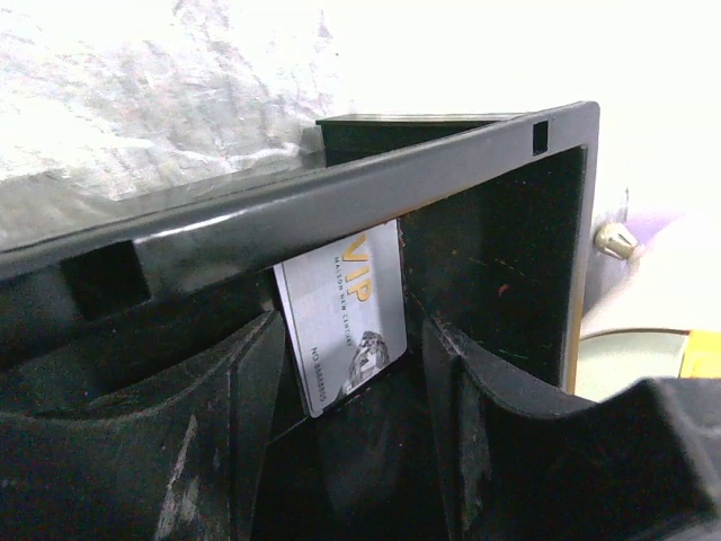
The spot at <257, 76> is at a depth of 13 centimetres.
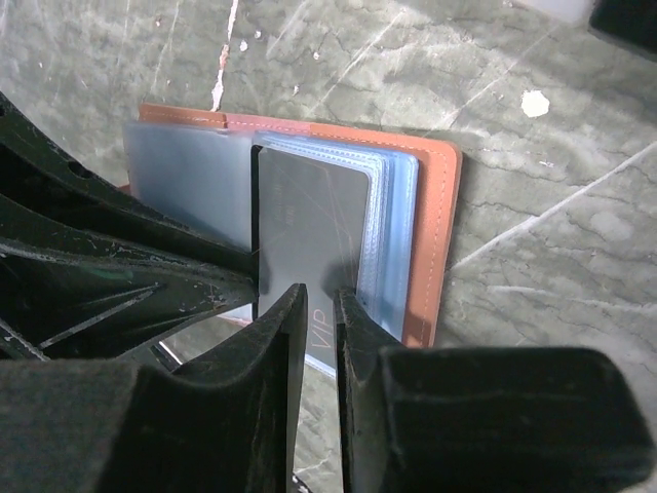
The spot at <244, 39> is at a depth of 16 centimetres.
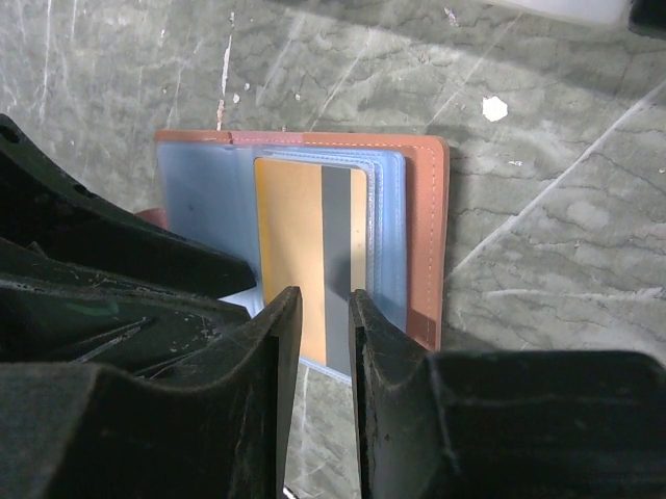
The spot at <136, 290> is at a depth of 14 centimetres.
